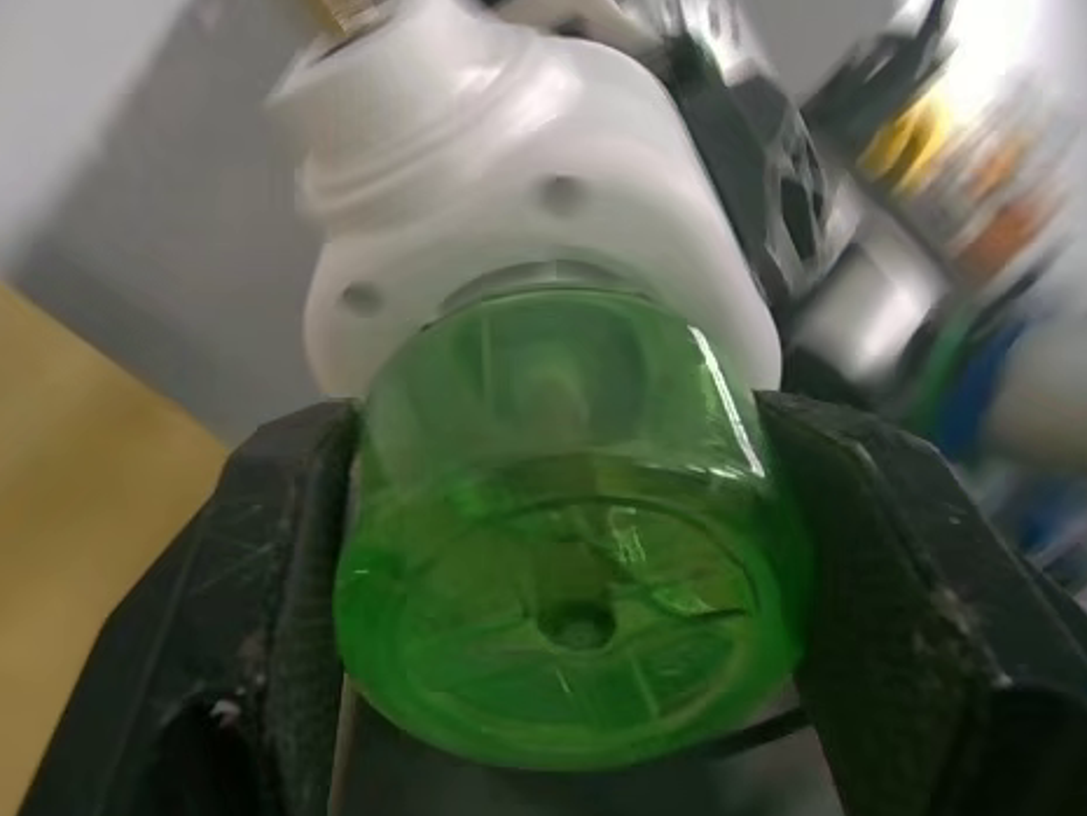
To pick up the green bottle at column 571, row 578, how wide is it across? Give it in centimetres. 3.9 cm
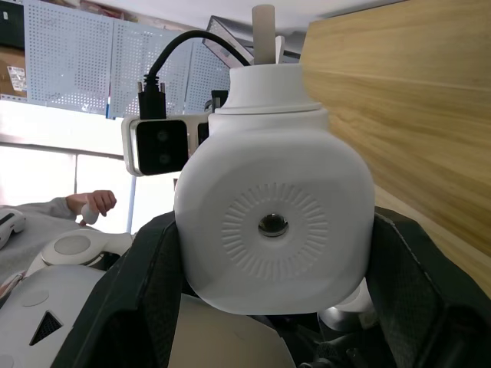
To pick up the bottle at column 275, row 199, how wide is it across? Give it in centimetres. 5.5 cm
